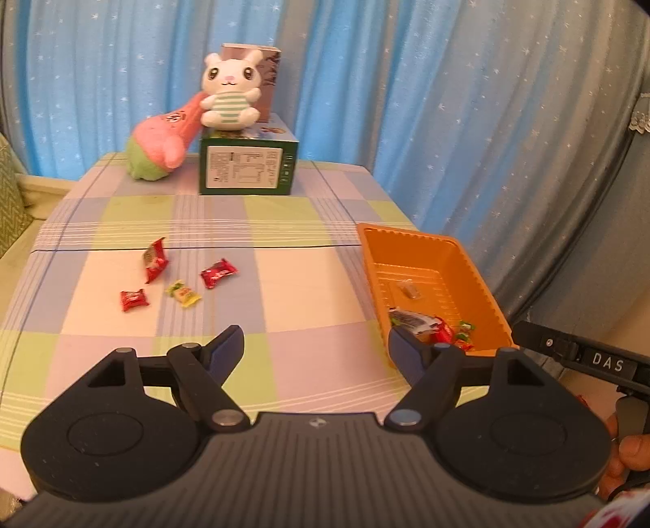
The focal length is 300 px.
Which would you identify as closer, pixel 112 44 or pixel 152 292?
pixel 152 292

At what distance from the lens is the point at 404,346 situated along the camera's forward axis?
0.379 ft

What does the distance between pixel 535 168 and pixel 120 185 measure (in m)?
1.323

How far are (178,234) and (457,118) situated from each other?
85.7cm

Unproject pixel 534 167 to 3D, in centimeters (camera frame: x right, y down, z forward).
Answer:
(82.4, -33.9, 89.7)

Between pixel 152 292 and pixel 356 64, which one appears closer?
pixel 152 292

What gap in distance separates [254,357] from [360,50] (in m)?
0.853

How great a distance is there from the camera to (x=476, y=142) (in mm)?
895

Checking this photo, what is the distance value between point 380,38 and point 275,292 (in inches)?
28.68

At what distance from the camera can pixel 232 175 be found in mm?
600

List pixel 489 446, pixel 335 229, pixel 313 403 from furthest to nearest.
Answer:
pixel 335 229
pixel 313 403
pixel 489 446

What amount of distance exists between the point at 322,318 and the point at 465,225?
948mm

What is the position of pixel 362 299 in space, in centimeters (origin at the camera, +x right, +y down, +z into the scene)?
(7.1, 6.8, 47.2)

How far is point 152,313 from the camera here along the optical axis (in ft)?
1.190

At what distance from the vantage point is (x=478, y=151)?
91.8 cm

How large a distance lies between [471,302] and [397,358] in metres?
0.411

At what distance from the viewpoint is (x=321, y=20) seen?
2.145ft

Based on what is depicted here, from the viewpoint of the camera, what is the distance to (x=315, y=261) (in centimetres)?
51.9

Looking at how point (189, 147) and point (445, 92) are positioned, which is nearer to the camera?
point (189, 147)

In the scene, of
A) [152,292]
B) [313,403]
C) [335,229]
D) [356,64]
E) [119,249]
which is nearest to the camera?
[313,403]

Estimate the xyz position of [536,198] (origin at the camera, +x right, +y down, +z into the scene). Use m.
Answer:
(0.842, -0.223, 0.931)

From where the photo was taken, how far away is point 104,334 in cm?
31.5

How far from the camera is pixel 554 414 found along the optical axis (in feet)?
0.157
